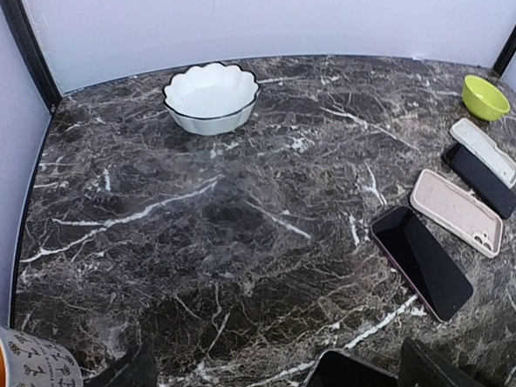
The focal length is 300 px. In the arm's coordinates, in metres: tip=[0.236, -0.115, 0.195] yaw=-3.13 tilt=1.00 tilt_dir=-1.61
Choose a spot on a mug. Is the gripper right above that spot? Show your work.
Mug: at (39, 370)
Going straight down, the gripper lands at: (260, 374)
Offset right in the image ~ -0.178 m
Offset up in the image ~ -0.025 m
Image right, in the arm's axes = (cos(yaw), sin(yaw)) = (cos(-3.13), sin(-3.13)) = (-1.000, -0.012)
Image up, in the arm's axes = (-sin(yaw), cos(yaw)) = (0.012, -1.000)
Move = offset right * image right + offset up * image up = -0.178 * (-1.000, -0.012) + (-0.025) * (0.012, -1.000) = (0.178, 0.027) m
New position = tip + move = (0.236, -0.115) + (0.178, 0.027) = (0.414, -0.088) m
Length of the move = sqrt(0.178**2 + 0.027**2) = 0.180 m
Lined up (within 0.02 m)? 0.180 >= 0.02, so no
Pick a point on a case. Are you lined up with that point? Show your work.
Case: at (442, 200)
Going straight down, the gripper lands at: (260, 374)
Offset right in the image ~ 0.246 m
Offset up in the image ~ 0.201 m
Image right, in the arm's axes = (cos(yaw), sin(yaw)) = (cos(-3.13), sin(-3.13)) = (-1.000, -0.012)
Image up, in the arm's axes = (-sin(yaw), cos(yaw)) = (0.012, -1.000)
Move = offset right * image right + offset up * image up = 0.246 * (-1.000, -0.012) + 0.201 * (0.012, -1.000) = (-0.244, -0.204) m
New position = tip + move = (0.236, -0.115) + (-0.244, -0.204) = (-0.008, -0.319) m
Length of the move = sqrt((-0.244)**2 + (-0.204)**2) = 0.318 m
Lined up (within 0.02 m)? 0.318 >= 0.02, so no
